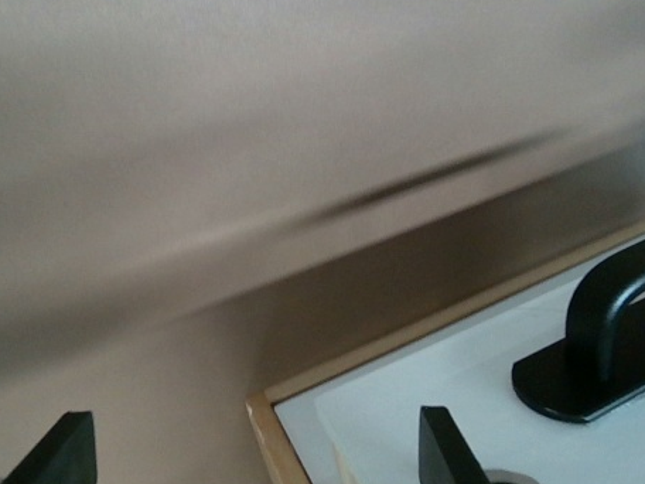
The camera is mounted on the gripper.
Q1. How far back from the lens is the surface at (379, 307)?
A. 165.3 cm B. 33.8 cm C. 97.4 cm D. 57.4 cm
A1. B. 33.8 cm

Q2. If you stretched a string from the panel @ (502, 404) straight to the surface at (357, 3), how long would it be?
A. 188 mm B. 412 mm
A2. A. 188 mm

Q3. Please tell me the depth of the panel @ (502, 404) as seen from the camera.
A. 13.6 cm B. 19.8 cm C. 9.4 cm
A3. B. 19.8 cm

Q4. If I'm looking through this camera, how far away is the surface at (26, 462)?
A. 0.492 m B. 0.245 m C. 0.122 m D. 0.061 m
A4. C. 0.122 m

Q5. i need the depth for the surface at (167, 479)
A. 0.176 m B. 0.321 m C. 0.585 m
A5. B. 0.321 m

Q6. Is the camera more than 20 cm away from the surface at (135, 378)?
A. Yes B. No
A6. A. Yes

